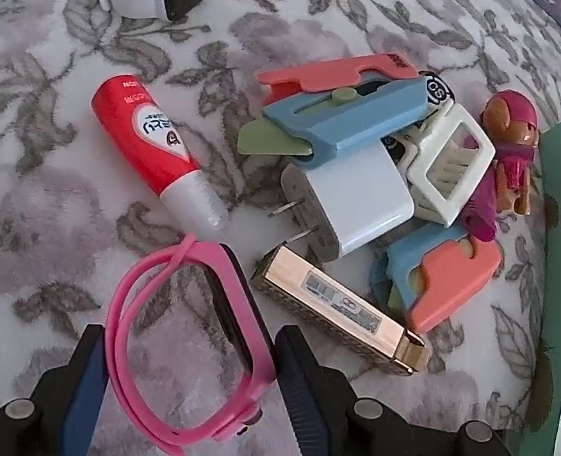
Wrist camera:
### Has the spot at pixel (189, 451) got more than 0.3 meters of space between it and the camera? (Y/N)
N

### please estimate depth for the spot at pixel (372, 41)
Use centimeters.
21.8 centimeters

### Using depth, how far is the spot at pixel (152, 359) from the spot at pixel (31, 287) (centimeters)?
5.6 centimeters

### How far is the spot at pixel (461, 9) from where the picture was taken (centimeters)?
26.7 centimeters

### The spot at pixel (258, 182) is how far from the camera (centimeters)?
17.0 centimeters

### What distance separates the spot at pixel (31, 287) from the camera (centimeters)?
12.9 centimeters

